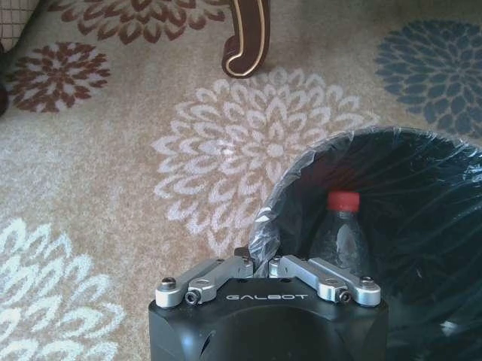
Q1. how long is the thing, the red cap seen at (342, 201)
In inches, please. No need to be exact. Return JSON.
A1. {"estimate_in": 1}

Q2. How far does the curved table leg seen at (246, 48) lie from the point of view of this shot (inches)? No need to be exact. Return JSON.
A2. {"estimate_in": 23}

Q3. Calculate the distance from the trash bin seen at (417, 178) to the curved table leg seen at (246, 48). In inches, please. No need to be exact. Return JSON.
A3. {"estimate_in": 18}

